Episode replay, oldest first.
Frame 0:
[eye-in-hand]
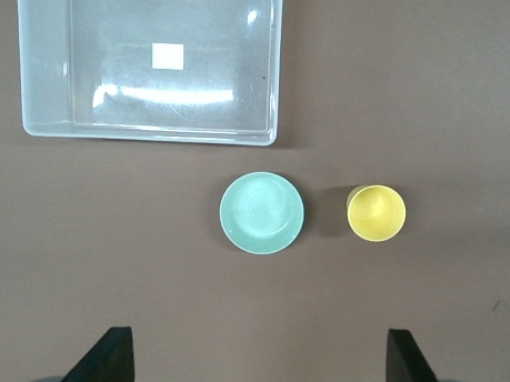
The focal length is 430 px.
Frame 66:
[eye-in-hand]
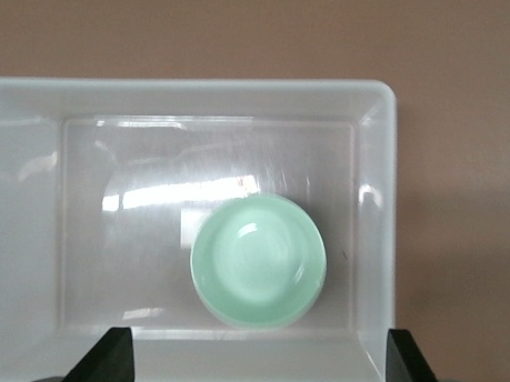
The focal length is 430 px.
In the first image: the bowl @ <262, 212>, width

12.7 centimetres

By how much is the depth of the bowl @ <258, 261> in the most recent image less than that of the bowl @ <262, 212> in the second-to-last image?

23.0 centimetres

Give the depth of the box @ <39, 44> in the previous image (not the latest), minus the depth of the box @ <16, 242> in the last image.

18.8 centimetres

